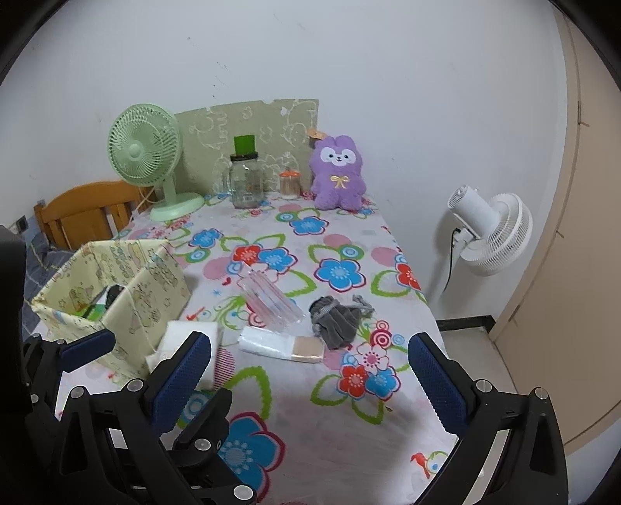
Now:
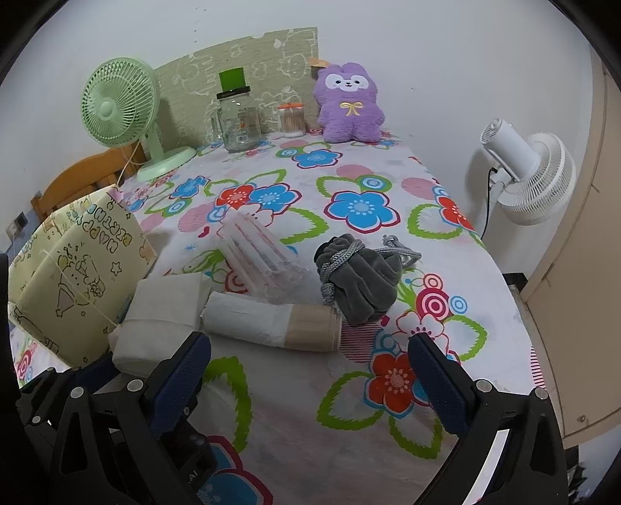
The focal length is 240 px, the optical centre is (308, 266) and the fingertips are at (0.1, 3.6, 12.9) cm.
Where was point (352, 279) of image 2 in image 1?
[331, 322]
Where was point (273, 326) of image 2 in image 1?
[284, 348]
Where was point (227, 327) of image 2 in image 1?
[254, 347]
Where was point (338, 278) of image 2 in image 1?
[323, 321]
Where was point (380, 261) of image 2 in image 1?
[348, 313]
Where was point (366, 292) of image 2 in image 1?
[339, 330]
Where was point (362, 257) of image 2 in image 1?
[337, 310]
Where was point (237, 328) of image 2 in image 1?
[260, 348]
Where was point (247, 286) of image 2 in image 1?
[264, 323]
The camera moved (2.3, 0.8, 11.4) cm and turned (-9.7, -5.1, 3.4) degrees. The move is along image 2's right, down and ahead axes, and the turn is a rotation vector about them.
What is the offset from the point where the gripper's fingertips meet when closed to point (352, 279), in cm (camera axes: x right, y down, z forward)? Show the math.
Match in image 1: (331, 322)
Lens distortion: small
Without the rotation = (331, 322) rotated by (9.7, 5.1, -3.4) degrees = (354, 279)
Parallax in x = 354 − 352 = 2 px, too small to triangulate
Estimated depth ≈ 14.5 cm
Right of the camera = (x − centre x) × depth ÷ focal length = (352 − 308) × 14.5 ÷ 240 = 2.7 cm
Down from the camera = (y − centre y) × depth ÷ focal length = (279 − 266) × 14.5 ÷ 240 = 0.8 cm
From the fingertips = (right, down, depth) − fingertips = (2.7, 0.8, 14.5) − (0.1, 3.6, 12.9) = (2.6, -2.8, 1.6) cm
Between the fingers? no
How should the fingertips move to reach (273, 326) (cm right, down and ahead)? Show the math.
Match in image 1: (284, 348)
Lens distortion: small
Without the rotation = (284, 348) rotated by (9.7, 5.1, -3.4) degrees = (310, 305)
Parallax in x = 310 − 273 = 37 px
Pixels from centre = 310 − 308 = 2 px
Depth = (focal length × move right − pixels from centre × move ahead) ÷ parallax = (240 × 2.3 − 2 × 11.4) ÷ 37 = (552 − 22.8) ÷ 37 = 529.2 ÷ 37 = 14.3 cm
Right of the camera = (x − centre x) × depth ÷ focal length = (273 − 308) × 14.3 ÷ 240 = -2.1 cm
Down from the camera = (y − centre y) × depth ÷ focal length = (326 − 266) × 14.3 ÷ 240 = 3.6 cm
From the fingertips = (right, down, depth) − fingertips = (-2.1, 3.6, 14.3) − (0.1, 3.6, 12.9) = (-2.2, 0.0, 1.4) cm
Between the fingers? maybe
